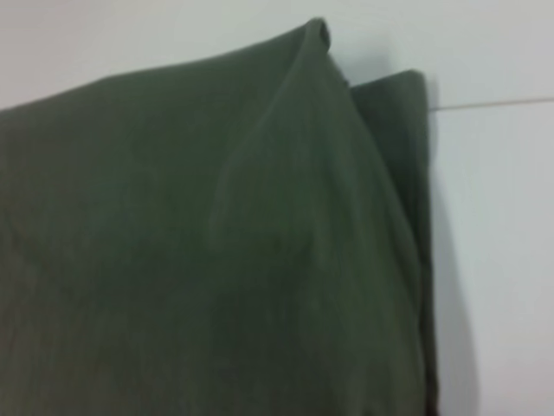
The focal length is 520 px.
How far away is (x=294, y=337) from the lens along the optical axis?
9.23 inches

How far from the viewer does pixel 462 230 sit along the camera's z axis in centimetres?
25.3

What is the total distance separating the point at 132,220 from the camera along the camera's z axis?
0.995 feet

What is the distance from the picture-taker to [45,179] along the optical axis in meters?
0.345

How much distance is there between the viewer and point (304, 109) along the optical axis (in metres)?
0.284

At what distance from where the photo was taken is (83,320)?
0.275m

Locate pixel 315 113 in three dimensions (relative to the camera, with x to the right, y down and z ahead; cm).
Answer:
(1.8, -5.1, 28.0)

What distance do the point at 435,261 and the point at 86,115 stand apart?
0.253m

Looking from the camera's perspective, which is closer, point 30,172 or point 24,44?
point 30,172

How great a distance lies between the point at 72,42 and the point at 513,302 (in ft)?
1.281

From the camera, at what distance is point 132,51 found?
41.0 centimetres

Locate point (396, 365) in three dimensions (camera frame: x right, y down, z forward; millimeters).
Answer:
(47, 63, 214)

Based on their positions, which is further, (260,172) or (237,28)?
(237,28)

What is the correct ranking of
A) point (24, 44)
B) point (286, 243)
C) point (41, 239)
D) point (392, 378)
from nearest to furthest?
point (392, 378)
point (286, 243)
point (41, 239)
point (24, 44)

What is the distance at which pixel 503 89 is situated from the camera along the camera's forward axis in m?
0.293

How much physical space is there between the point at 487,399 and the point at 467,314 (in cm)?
3.6

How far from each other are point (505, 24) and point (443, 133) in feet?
0.297

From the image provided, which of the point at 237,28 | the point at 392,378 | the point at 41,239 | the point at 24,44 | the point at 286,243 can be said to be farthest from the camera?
the point at 24,44

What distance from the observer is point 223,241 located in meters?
0.273

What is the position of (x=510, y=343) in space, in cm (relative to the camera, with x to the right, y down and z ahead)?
(9.5, 5.6, 22.0)

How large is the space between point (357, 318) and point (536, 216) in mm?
100

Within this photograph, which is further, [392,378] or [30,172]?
[30,172]
